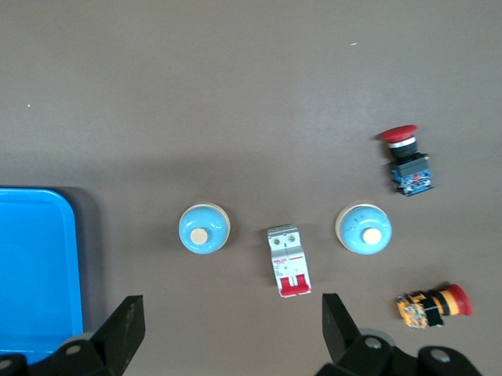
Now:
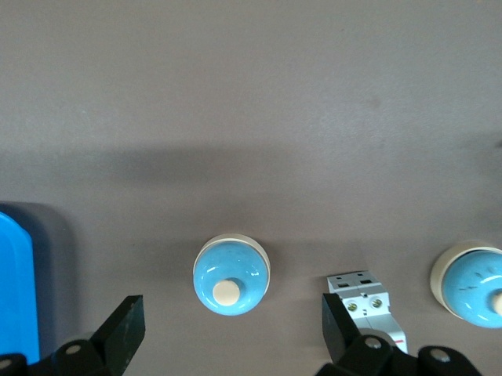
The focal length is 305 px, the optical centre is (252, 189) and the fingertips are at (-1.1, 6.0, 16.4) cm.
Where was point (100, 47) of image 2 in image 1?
[115, 82]
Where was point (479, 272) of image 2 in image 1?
[356, 219]
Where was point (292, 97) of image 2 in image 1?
[238, 112]
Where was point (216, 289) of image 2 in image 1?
[192, 234]
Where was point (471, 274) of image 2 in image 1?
[352, 220]
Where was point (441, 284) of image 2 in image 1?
[339, 229]
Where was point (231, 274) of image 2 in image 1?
[202, 225]
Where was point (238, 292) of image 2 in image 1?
[206, 236]
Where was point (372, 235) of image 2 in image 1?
[295, 200]
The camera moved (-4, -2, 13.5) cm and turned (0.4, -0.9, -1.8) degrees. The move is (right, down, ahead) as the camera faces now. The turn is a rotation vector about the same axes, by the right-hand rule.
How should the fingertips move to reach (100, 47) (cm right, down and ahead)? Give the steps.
In image 1: (115, 82)
Lens distortion: small
Without the rotation = (115, 82) rotated by (-0.4, 0.9, 1.8) degrees = (124, 81)
Shift in y = 81 − 47 = 34 px
Pixels from centre = 81 − 189 = -108 px
Depth = (focal length × move down − pixels from centre × move ahead) / shift = (305 × (-2) − (-108) × 13.5) / 34 = (-610 − (-1458)) / 34 = 848 / 34 = 24.9 cm
Right of the camera ≈ -12.5 cm
Down from the camera ≈ -11.8 cm
From the fingertips = (right, down, depth) − fingertips = (-12.5, -11.8, 24.9) − (-1.1, 6.0, 16.4) = (-11.4, -17.8, 8.5) cm
Would the fingertips close on that exact spot? no
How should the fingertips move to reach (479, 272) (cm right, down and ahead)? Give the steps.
In image 1: (356, 219)
Lens distortion: small
Without the rotation = (356, 219) rotated by (-0.4, 0.9, 1.8) degrees = (360, 225)
Shift in x = 360 − 479 = -119 px
Pixels from centre = 360 − 252 = 108 px
Depth = (focal length × move right − pixels from centre × move ahead) / shift = (305 × (-4) − 108 × 13.5) / (-119) = (-1220 − 1458) / (-119) = -2678 / (-119) = 22.5 cm
Right of the camera ≈ 17.0 cm
Down from the camera ≈ 6.3 cm
From the fingertips = (right, down, depth) − fingertips = (17.0, 6.3, 22.5) − (-1.1, 6.0, 16.4) = (18.1, 0.3, 6.1) cm
Would the fingertips close on that exact spot? no
